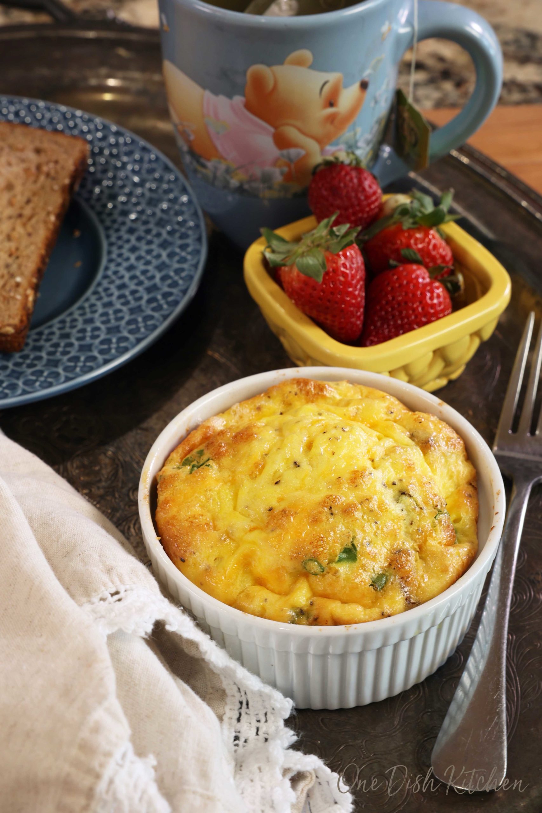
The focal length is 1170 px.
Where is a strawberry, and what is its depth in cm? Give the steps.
Position in the image: (323, 276)
Opposite edges: (270, 229), (359, 333)
Span in the image = √((359 - 270)² + (333 - 229)²) = 137 px
Physical span ≈ 4.4 cm
Depth = focal length × physical span / span in the image = 1170 × 4.4 / 137 = 37.6 cm
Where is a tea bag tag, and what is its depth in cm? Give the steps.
Position in the image: (410, 133)
Opposite edges: (400, 89), (418, 170)
Span in the image = √((418 - 400)² + (170 - 89)²) = 83 px
Physical span ≈ 3.1 cm
Depth = focal length × physical span / span in the image = 1170 × 3.1 / 83 = 43.7 cm
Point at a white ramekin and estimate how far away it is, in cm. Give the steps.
Position in the image: (337, 646)
Opposite edges: (175, 419), (435, 669)
Span in the image = √((435 - 175)² + (669 - 419)²) = 361 px
Physical span ≈ 10.0 cm
Depth = focal length × physical span / span in the image = 1170 × 10.0 / 361 = 32.4 cm
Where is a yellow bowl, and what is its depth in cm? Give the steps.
Position in the image: (408, 349)
Opposite edges: (262, 312), (496, 322)
Span in the image = √((496 - 262)² + (322 - 312)²) = 234 px
Physical span ≈ 7.8 cm
Depth = focal length × physical span / span in the image = 1170 × 7.8 / 234 = 39.0 cm
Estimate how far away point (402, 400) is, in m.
0.37
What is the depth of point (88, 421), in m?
0.41
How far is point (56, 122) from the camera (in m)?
0.50
